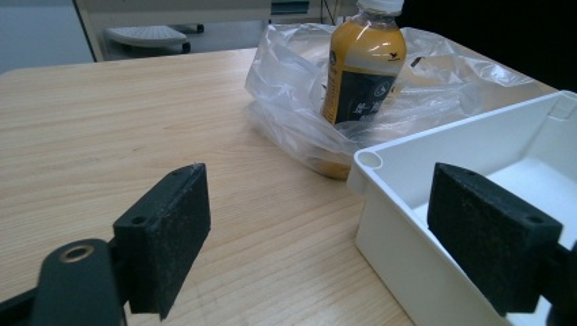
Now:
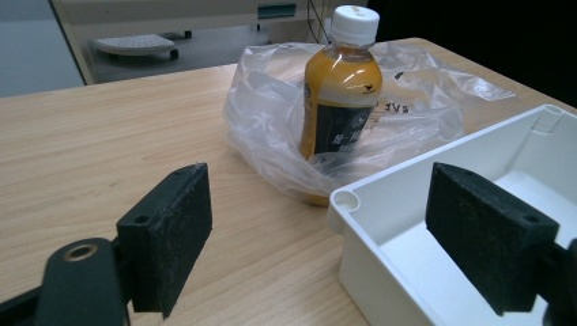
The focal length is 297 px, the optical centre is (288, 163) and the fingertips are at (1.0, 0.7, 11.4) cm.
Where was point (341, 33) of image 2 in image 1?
[369, 0]
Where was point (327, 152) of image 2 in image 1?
[348, 121]
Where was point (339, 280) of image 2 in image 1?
[356, 245]
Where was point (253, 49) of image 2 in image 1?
[276, 27]
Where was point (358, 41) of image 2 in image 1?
[386, 8]
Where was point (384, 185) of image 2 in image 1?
[406, 151]
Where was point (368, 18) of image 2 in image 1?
out of view
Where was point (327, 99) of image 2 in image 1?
[352, 66]
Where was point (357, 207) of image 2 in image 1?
[380, 165]
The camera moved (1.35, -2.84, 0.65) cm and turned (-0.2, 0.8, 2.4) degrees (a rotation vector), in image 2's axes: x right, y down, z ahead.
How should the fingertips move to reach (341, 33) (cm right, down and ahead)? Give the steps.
In image 1: (369, 0)
Lens distortion: small
Without the rotation = (369, 0) rotated by (0.2, -0.8, -2.4) degrees = (358, -4)
Disparity in y = -4 − 33 = -37 px
Pixels from centre = -4 − 163 = -167 px
Depth = (focal length × move down − pixels from centre × move ahead) ÷ disparity = (297 × (-2.84) − (-167) × 0.65) ÷ (-37) = (-843.48 − (-108.55)) ÷ (-37) = -734.93 ÷ (-37) = 19.9 cm
Right of the camera = (x − centre x) × depth ÷ focal length = (341 − 288) × 19.9 ÷ 297 = 3.6 cm
Down from the camera = (y − centre y) × depth ÷ focal length = (33 − 163) × 19.9 ÷ 297 = -8.7 cm
Offset = (right, down, depth) − fingertips = (3.6, -8.7, 19.9) − (1.0, 0.7, 11.4) = (2.6, -9.4, 8.5) cm
Between the fingers? no
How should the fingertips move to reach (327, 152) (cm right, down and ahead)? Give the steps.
In image 1: (348, 121)
Lens distortion: small
Without the rotation = (348, 121) rotated by (0.2, -0.8, -2.4) degrees = (342, 118)
Disparity in y = 118 − 152 = -34 px
Pixels from centre = 118 − 163 = -45 px
Depth = (focal length × move down − pixels from centre × move ahead) ÷ disparity = (297 × (-2.84) − (-45) × 0.65) ÷ (-34) = (-843.48 − (-29.25)) ÷ (-34) = -814.23 ÷ (-34) = 23.9 cm
Right of the camera = (x − centre x) × depth ÷ focal length = (327 − 288) × 23.9 ÷ 297 = 3.1 cm
Down from the camera = (y − centre y) × depth ÷ focal length = (152 − 163) × 23.9 ÷ 297 = -0.9 cm
Offset = (right, down, depth) − fingertips = (3.1, -0.9, 23.9) − (1.0, 0.7, 11.4) = (2.1, -1.6, 12.5) cm
Between the fingers? no
